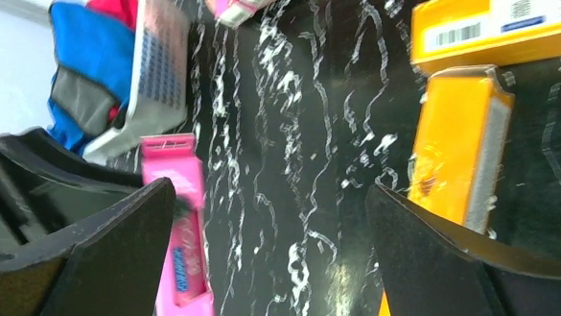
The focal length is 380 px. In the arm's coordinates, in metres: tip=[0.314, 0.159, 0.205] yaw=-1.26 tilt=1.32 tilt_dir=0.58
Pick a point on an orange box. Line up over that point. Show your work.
Orange box: at (512, 19)
Spot straight below the gripper: (459, 227)
Error right in the picture ≈ 0.071 m
Error up in the picture ≈ 0.118 m
Picture right, in the arm's axes = (cos(yaw), sin(yaw)) = (cos(-1.26), sin(-1.26)) = (0.306, -0.952)
Picture up, in the arm's axes = (-sin(yaw), cos(yaw)) = (0.952, 0.306)
Move = error right × picture right + error up × picture up = 0.071 × (0.306, -0.952) + 0.118 × (0.952, 0.306) = (0.134, -0.031) m
New position = tip + move = (0.314, 0.159) + (0.134, -0.031) = (0.448, 0.128) m
Distance to move = √(0.134² + (-0.031)²) = 0.138 m
Lined up before moving (within 0.02 m)? 0.138 ≥ 0.02, so no
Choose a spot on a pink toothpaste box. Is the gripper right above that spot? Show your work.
Pink toothpaste box: at (184, 301)
Spot straight below the gripper: (459, 227)
Error right in the picture ≈ -0.138 m
Error up in the picture ≈ -0.048 m
Picture right, in the arm's axes = (cos(yaw), sin(yaw)) = (cos(-1.26), sin(-1.26)) = (0.306, -0.952)
Picture up, in the arm's axes = (-sin(yaw), cos(yaw)) = (0.952, 0.306)
Move = error right × picture right + error up × picture up = -0.138 × (0.306, -0.952) + (-0.048) × (0.952, 0.306) = (-0.088, 0.117) m
New position = tip + move = (0.314, 0.159) + (-0.088, 0.117) = (0.226, 0.276) m
Distance to move = √((-0.088)² + 0.117²) = 0.146 m
Lined up (within 0.02 m)? 0.146 ≥ 0.02, so no
